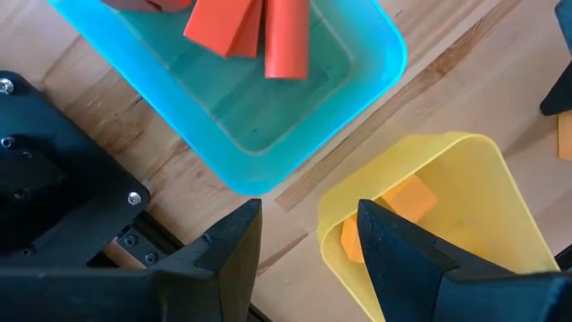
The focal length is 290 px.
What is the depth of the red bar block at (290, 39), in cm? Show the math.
Real size ≈ 2.9 cm
Edges: (265, 39), (308, 39)
Size in pixels = 308 - 265 = 43 px
Depth = focal length · real size / size in pixels = 290 · 2.9 / 43 = 19.6 cm
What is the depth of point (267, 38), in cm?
19.2
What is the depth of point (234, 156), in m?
0.22
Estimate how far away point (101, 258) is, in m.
0.23
